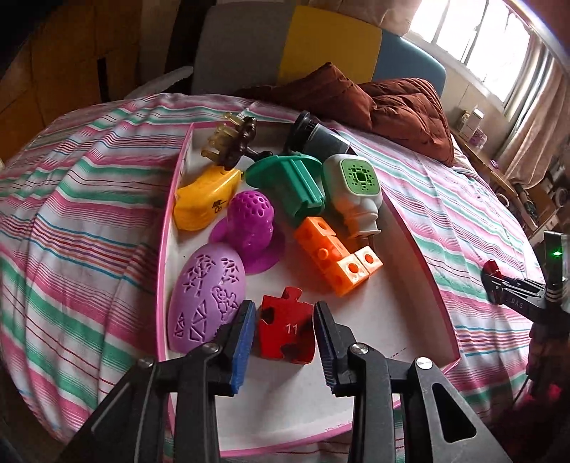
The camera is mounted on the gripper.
The distance between the lens and point (136, 227) is six inches.
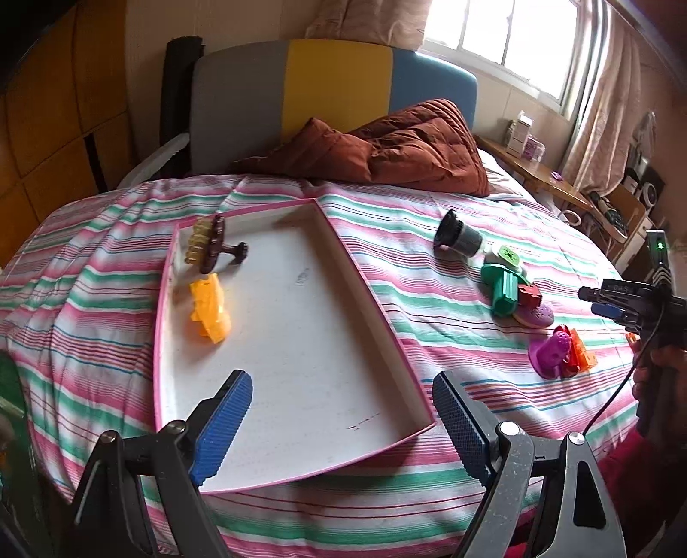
The distance between the lens and point (306, 286) is eleven inches.
